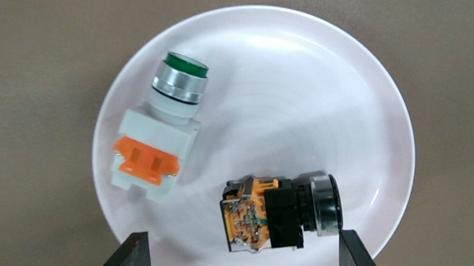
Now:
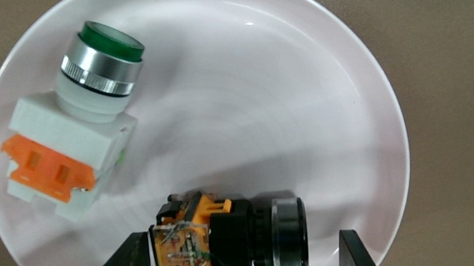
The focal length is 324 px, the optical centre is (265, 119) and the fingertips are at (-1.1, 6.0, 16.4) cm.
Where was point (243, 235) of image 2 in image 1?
[292, 203]
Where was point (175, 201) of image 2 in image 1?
[233, 184]
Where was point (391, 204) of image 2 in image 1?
[402, 175]
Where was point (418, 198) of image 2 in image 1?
[424, 168]
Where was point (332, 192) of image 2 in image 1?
[356, 169]
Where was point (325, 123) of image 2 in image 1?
[345, 115]
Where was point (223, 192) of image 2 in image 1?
[270, 176]
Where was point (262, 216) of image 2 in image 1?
[304, 189]
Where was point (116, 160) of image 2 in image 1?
[188, 154]
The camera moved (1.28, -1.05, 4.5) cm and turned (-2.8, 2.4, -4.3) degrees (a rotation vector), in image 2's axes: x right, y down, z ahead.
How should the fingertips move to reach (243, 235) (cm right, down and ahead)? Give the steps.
Same point in image 1: (292, 203)
Lens distortion: small
With the camera's turn undone = (292, 203) rotated by (2.8, -2.4, 4.3) degrees = (272, 187)
Shift in y = 187 - 235 = -48 px
Pixels from centre = 187 - 119 = 68 px
Depth = (focal length * move down - pixels from centre * move ahead) / shift = (324 * (-1.05) - 68 * 4.5) / (-48) = (-340.2 - 306) / (-48) = -646.2 / (-48) = 13.5 cm
Right of the camera = (x - centre x) * depth / focal length = (243 - 265) * 13.5 / 324 = -0.9 cm
Down from the camera = (y - centre y) * depth / focal length = (235 - 119) * 13.5 / 324 = 4.8 cm
From the fingertips = (right, down, depth) - fingertips = (-0.9, 4.8, 13.5) - (-1.1, 6.0, 16.4) = (0.2, -1.2, -2.9) cm
Between the fingers? maybe
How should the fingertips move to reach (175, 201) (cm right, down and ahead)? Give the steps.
Same point in image 1: (233, 184)
Lens distortion: small
With the camera's turn undone = (233, 184) rotated by (2.8, -2.4, 4.3) degrees = (215, 165)
Shift in x = 215 - 175 = 40 px
Pixels from centre = 215 - 265 = -50 px
Depth = (focal length * move right - pixels from centre * move ahead) / shift = (324 * 1.28 - (-50) * 4.5) / 40 = (414.72 - (-225)) / 40 = 639.72 / 40 = 16.0 cm
Right of the camera = (x - centre x) * depth / focal length = (175 - 265) * 16.0 / 324 = -4.4 cm
Down from the camera = (y - centre y) * depth / focal length = (201 - 119) * 16.0 / 324 = 4.0 cm
From the fingertips = (right, down, depth) - fingertips = (-4.4, 4.0, 16.0) - (-1.1, 6.0, 16.4) = (-3.3, -2.0, -0.4) cm
Between the fingers? no
